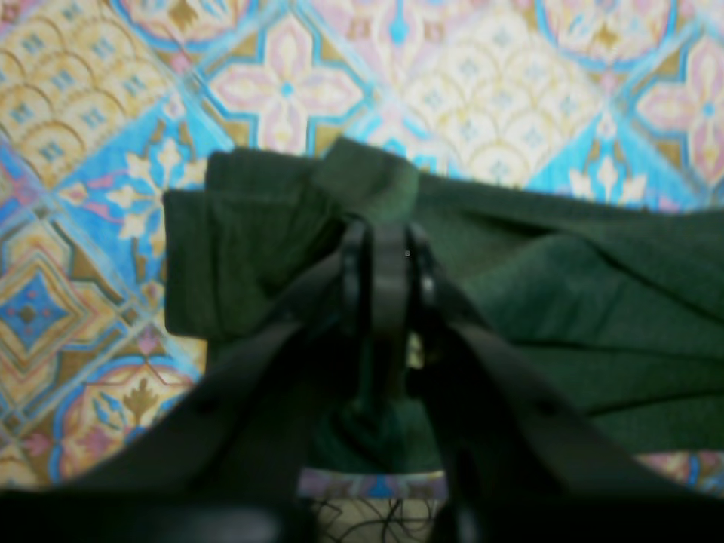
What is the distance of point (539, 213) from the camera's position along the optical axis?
21.6 cm

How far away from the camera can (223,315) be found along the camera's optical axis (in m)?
0.215

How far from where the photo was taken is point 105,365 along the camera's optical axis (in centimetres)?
22.3

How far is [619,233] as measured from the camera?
0.198 meters

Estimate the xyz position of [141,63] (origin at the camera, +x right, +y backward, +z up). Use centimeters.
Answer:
(-12.6, -24.1, 11.9)

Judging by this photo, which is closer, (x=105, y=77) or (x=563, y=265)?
(x=563, y=265)

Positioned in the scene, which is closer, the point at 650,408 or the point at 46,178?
the point at 650,408

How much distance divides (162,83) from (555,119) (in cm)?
22.6

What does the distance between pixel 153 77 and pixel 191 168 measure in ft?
0.193

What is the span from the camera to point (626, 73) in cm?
23.3

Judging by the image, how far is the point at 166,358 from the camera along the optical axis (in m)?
0.222

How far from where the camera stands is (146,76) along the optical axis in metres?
0.240

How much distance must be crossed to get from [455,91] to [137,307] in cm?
21.4

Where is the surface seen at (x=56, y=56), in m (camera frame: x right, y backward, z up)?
(-0.174, -0.243, 0.123)

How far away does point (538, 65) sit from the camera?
23.5cm

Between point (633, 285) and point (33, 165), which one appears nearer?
point (633, 285)

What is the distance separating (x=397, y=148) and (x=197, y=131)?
0.112m

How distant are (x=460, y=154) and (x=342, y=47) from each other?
3.68 inches

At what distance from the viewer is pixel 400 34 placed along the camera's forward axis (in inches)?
9.46

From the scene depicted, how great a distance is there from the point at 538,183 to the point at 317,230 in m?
0.128

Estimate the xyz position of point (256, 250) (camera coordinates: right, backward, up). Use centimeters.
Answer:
(-5.4, -21.5, 1.1)
